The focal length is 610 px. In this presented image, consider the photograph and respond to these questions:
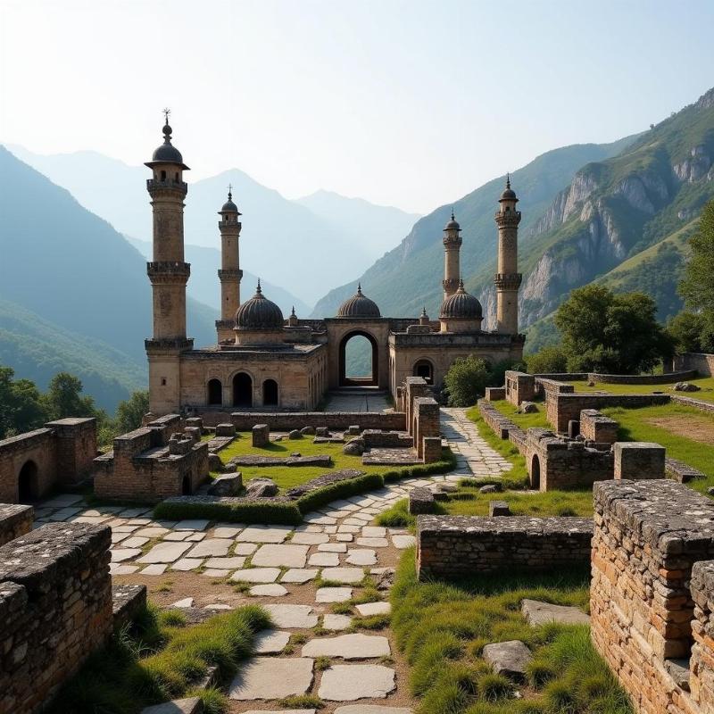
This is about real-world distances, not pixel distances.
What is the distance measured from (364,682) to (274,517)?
5424 mm

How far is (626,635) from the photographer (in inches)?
184

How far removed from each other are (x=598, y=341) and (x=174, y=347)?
21.1m

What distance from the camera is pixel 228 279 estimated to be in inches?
1665

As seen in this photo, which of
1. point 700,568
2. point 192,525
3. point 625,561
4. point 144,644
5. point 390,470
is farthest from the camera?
point 390,470

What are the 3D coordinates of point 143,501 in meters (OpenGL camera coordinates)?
(-4.21, -2.84, -12.05)

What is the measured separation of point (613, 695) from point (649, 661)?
0.49 meters

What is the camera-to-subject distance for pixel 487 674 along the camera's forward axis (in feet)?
16.7

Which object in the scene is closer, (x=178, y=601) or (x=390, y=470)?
(x=178, y=601)

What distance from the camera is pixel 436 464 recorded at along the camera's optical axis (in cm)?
1487

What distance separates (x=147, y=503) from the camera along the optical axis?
39.3 ft

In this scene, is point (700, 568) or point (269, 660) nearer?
point (700, 568)

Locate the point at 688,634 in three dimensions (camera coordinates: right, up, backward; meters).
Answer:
(2.23, -1.87, -4.13)

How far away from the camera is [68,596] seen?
4918 mm

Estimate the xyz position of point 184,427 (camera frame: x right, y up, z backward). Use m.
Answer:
(-5.22, -2.14, -18.50)

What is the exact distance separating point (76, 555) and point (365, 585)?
3.94 metres

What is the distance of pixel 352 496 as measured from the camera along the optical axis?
12.5 meters

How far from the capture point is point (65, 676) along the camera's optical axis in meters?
4.79

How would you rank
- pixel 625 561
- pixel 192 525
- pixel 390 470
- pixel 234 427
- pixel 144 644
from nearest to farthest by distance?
pixel 625 561
pixel 144 644
pixel 192 525
pixel 390 470
pixel 234 427

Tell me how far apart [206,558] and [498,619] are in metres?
4.63

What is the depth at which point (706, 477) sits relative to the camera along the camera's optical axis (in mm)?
11133

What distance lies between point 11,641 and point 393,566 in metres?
5.40
